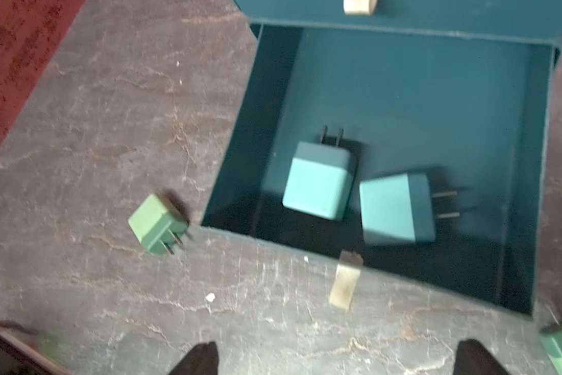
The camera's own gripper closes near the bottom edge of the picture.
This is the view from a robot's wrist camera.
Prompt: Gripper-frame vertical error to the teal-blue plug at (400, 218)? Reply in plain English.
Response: The gripper's vertical error to the teal-blue plug at (400, 218), expressed in its own frame, is 3.2 cm down.

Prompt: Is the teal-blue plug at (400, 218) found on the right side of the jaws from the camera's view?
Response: Yes

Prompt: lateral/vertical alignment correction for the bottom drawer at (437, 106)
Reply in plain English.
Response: The in-plane displacement between the gripper axis and the bottom drawer at (437, 106) amounts to 7.6 cm right and 1.4 cm up.

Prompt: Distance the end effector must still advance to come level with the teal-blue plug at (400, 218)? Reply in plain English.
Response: The fingertips would come level with the teal-blue plug at (400, 218) after a forward move of 11.3 cm.

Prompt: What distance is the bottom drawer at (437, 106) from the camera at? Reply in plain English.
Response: Relative to the camera, the bottom drawer at (437, 106) sits at a depth of 25.1 cm.

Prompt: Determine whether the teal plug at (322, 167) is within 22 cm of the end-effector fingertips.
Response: Yes

